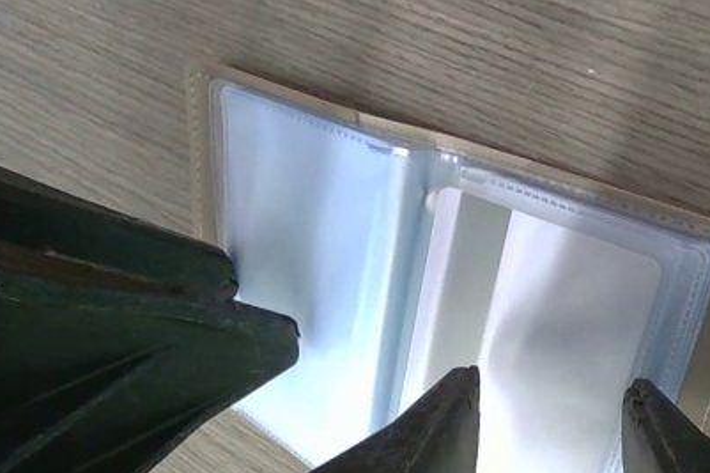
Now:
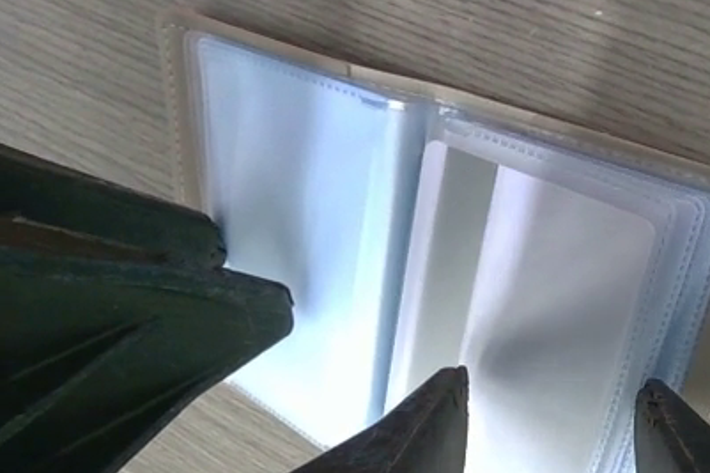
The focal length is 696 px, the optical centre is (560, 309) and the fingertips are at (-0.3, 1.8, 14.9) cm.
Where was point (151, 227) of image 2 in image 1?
[169, 261]
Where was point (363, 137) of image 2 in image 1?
[370, 180]
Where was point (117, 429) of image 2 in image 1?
[129, 450]
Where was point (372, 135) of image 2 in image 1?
[378, 179]
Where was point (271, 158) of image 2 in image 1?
[285, 199]
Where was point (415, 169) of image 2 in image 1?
[417, 211]
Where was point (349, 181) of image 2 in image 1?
[355, 221]
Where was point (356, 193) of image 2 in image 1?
[362, 233]
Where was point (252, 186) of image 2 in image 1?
[266, 225]
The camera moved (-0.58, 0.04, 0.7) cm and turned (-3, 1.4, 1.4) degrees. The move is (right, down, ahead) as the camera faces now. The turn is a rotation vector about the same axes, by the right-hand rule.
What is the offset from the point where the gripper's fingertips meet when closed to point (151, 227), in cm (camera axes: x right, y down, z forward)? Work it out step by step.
In image 1: (169, 261)
Lens distortion: small
Corrected for the turn = (169, 261) rotated by (3, -1.4, -1.4) degrees = (143, 233)
Shift in x = 143 - 151 = -8 px, too small to triangulate
Depth ≈ 16.4 cm
Right of the camera ≈ -9.8 cm
Down from the camera ≈ -1.9 cm
From the fingertips = (right, down, depth) - fingertips = (-9.8, -1.9, 16.4) - (-0.3, 1.8, 14.9) = (-9.5, -3.7, 1.5) cm
Between the fingers? no
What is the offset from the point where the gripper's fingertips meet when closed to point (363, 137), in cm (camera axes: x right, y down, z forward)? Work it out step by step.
In image 1: (370, 180)
Lens distortion: small
Corrected for the turn = (370, 180) rotated by (3, -1.4, -1.4) degrees = (346, 146)
Shift in x = 346 - 363 = -17 px
Pixels from centre = 346 - 560 = -214 px
Depth = (focal length · move right - pixels from centre · move ahead) / shift = (696 · (-0.58) - (-214) · 0.7) / (-17) = (-403.68 - (-149.8)) / (-17) = -253.88 / (-17) = 14.9 cm
Right of the camera = (x - centre x) · depth / focal length = (363 - 560) · 14.9 / 696 = -4.2 cm
Down from the camera = (y - centre y) · depth / focal length = (137 - 309) · 14.9 / 696 = -3.7 cm
From the fingertips = (right, down, depth) - fingertips = (-4.2, -3.7, 14.9) - (-0.3, 1.8, 14.9) = (-3.9, -5.5, 0.0) cm
Between the fingers? no
